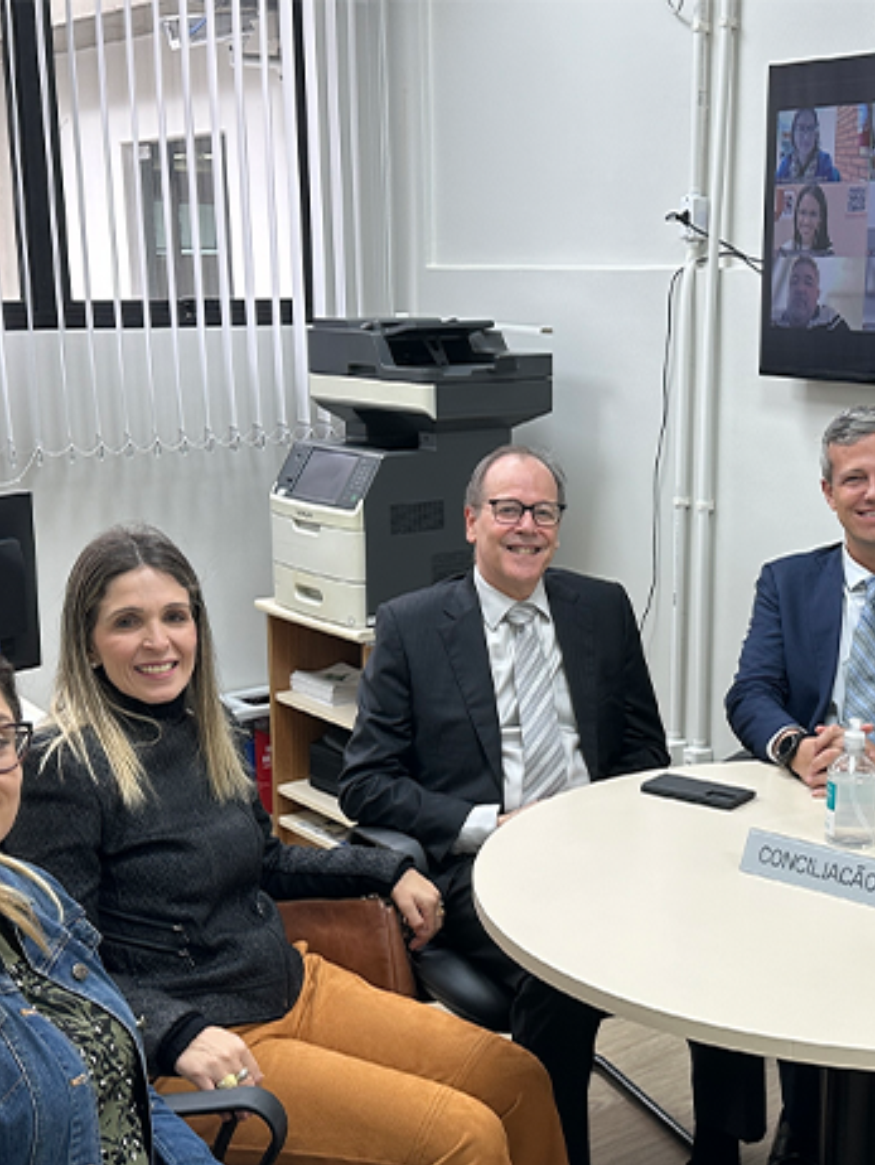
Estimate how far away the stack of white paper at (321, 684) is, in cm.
415.8
